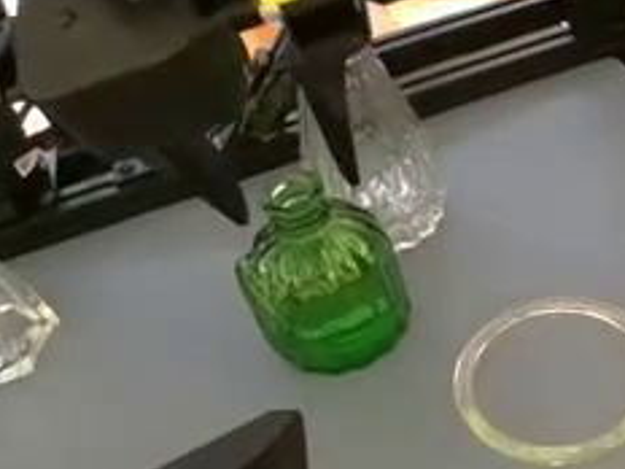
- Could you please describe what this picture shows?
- A dark robotic gripper is positioned above a small green glass bottle, with clear glass items and a clear ring nearby on a grey surface.
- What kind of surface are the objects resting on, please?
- They are resting on a smooth, plain grey surface.
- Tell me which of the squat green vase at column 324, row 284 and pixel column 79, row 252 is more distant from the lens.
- Pixel column 79, row 252
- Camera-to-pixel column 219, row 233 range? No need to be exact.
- 49 centimeters
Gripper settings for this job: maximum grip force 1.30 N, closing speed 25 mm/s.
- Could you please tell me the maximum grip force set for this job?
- 1.30 N
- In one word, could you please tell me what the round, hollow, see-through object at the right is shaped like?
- Ring
